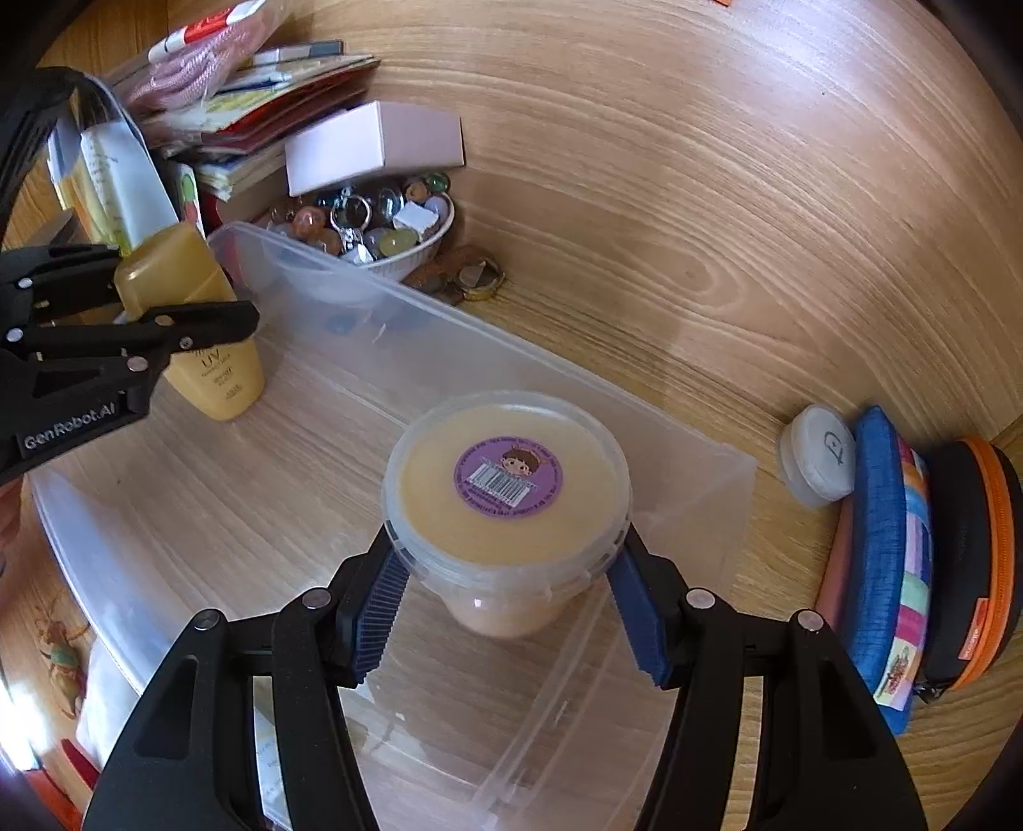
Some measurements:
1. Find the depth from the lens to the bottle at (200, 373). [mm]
about 138 mm
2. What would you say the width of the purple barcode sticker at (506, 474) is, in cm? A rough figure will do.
about 3 cm
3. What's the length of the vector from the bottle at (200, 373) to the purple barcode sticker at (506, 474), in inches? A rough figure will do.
about 6 in
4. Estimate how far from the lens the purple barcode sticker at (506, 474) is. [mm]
about 102 mm
